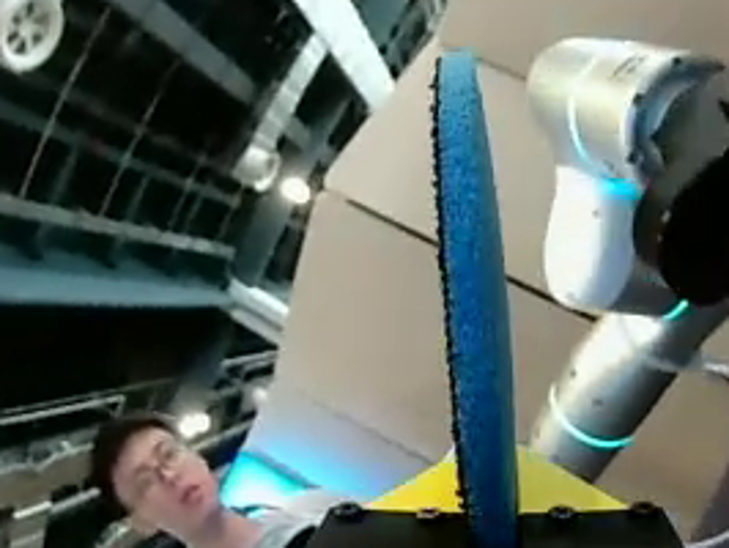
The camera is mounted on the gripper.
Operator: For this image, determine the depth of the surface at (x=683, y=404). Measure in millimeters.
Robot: 1494 mm
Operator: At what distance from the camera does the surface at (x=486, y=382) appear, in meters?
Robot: 0.081 m
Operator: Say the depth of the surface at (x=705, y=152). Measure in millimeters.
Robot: 223 mm
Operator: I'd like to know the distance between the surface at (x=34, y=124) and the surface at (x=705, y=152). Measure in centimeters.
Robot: 636.9 cm
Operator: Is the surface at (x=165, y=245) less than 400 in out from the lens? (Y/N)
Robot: Y
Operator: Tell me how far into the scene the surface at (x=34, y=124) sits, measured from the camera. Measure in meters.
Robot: 5.215 m
